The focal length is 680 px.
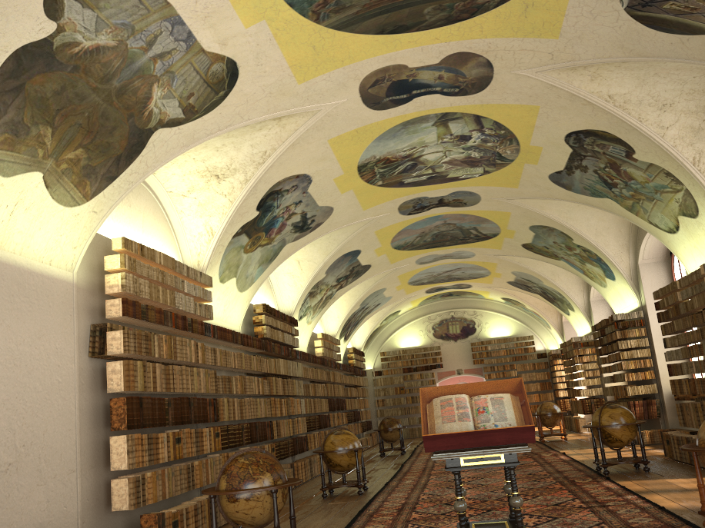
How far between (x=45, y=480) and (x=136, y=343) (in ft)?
8.12

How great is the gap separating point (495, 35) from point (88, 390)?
27.6 ft

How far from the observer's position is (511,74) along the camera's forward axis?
1222 cm

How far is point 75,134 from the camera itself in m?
8.91

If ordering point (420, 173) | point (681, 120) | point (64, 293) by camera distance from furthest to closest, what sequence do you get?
point (420, 173), point (681, 120), point (64, 293)

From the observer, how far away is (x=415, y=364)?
124ft

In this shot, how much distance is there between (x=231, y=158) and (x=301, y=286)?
29.9 feet

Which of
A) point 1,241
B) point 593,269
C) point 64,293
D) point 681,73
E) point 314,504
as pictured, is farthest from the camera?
point 593,269

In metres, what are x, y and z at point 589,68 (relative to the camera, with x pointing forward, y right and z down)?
(11.73, 4.04, -3.34)

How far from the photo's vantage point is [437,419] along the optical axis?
7910 millimetres

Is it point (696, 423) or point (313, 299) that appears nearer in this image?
point (696, 423)

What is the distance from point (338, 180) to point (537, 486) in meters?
7.98

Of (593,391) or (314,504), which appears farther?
(593,391)

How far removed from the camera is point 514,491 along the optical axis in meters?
7.77

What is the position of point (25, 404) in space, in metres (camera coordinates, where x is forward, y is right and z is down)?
(8.51, -4.12, 1.77)

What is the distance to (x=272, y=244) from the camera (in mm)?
17142

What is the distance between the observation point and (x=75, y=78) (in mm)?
8305

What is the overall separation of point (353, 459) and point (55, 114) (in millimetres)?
9587

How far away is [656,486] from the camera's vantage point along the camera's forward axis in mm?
11730

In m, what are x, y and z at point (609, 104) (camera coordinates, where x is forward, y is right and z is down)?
(12.58, 4.69, -2.92)

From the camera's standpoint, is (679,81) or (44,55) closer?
(44,55)

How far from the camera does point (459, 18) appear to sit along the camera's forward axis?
1049 centimetres

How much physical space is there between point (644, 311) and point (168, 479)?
1534cm
